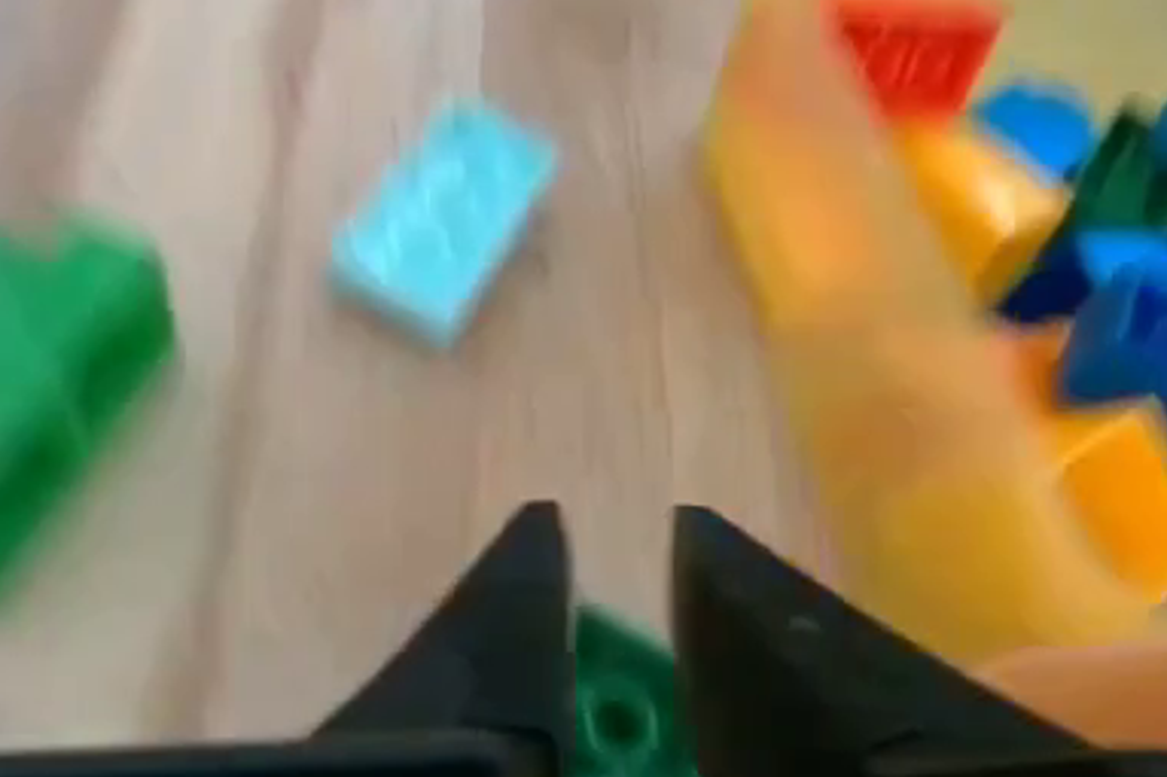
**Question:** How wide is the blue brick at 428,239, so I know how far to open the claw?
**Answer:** approximately 3.3cm

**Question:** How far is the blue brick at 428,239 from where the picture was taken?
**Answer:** approximately 22.2cm

